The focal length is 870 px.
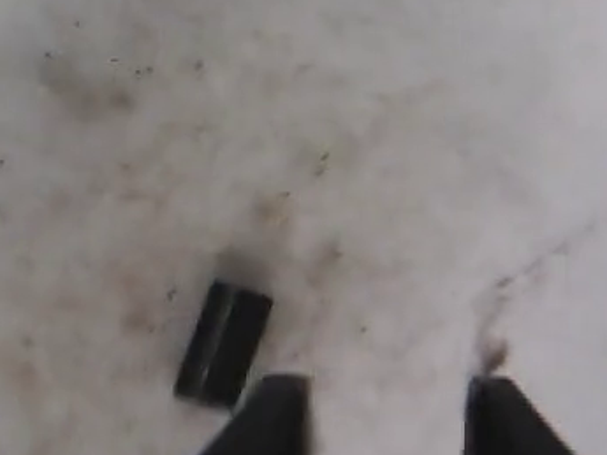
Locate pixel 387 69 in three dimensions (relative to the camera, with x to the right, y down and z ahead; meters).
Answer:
(0.028, -0.053, 0.289)

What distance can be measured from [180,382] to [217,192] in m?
0.058

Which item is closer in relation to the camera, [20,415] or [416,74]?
[20,415]

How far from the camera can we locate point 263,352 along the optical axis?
0.267 meters

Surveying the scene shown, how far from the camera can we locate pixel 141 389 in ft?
0.845

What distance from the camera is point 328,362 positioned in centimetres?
27.1

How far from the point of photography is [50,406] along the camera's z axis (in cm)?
25.1

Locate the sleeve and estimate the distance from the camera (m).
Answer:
(224, 343), 0.250 m

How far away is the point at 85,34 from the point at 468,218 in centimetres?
13.5

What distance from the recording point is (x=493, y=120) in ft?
0.971

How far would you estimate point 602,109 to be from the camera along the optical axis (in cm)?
30.7

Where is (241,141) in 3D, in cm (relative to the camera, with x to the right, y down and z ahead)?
(-1.9, -2.7, 27.4)

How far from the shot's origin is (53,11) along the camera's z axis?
266 millimetres

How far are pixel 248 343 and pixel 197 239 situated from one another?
0.116ft

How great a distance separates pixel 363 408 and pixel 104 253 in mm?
91

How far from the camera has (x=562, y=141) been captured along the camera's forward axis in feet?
0.990

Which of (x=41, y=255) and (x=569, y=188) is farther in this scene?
(x=569, y=188)
